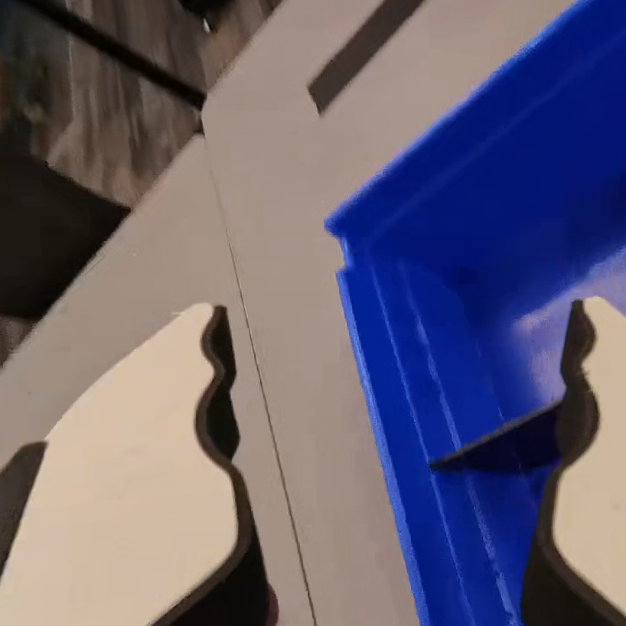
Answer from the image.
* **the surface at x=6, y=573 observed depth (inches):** 2.9
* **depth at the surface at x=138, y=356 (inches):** 4.3
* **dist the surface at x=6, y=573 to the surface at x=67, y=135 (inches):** 140.4
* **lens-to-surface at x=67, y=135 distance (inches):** 131.4
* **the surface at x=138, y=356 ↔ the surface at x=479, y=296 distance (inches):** 11.5
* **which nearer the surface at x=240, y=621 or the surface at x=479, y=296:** surface at x=240, y=621
